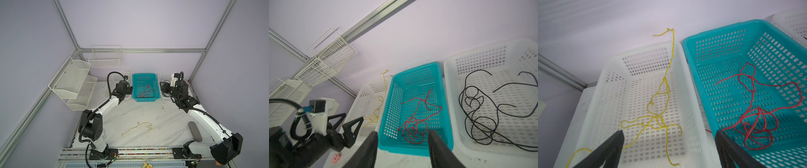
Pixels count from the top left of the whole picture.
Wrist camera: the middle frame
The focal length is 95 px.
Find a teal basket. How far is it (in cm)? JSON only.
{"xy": [395, 101], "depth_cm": 48.9}
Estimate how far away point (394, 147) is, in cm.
31.3
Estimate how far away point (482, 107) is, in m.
0.341
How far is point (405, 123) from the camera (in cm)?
45.3
